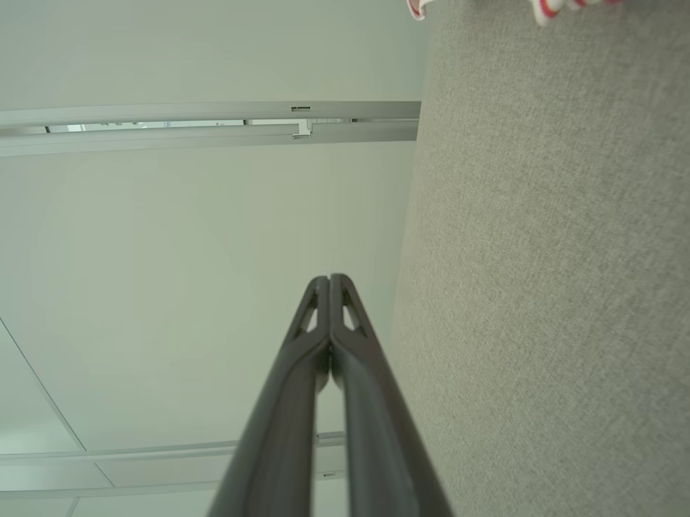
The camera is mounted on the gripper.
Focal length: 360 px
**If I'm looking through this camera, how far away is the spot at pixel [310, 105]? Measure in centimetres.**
~66.6 centimetres

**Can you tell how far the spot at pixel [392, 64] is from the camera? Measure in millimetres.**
~647 millimetres

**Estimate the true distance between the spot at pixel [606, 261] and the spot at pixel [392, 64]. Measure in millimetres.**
~611 millimetres

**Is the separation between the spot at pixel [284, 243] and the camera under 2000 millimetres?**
yes

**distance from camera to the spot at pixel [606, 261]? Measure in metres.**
~0.152 metres

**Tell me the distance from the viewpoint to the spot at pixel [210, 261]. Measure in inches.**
~31.7 inches

